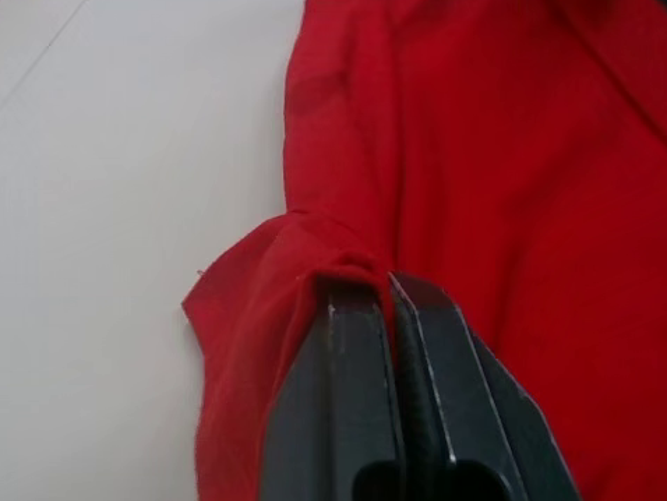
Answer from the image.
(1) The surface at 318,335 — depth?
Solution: The camera sees the surface at 318,335 at a depth of 7.0 centimeters.
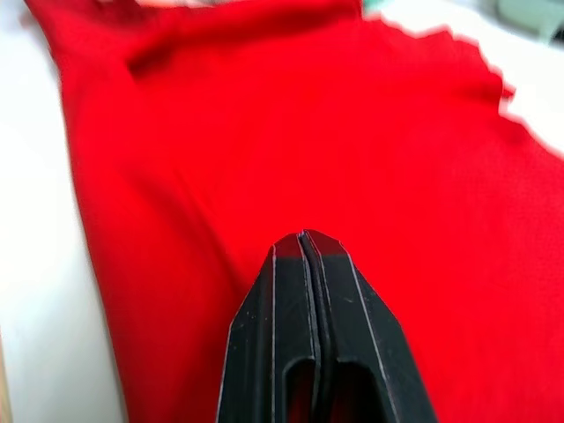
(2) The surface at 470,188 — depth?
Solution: The camera sees the surface at 470,188 at a depth of 16.7 centimeters.
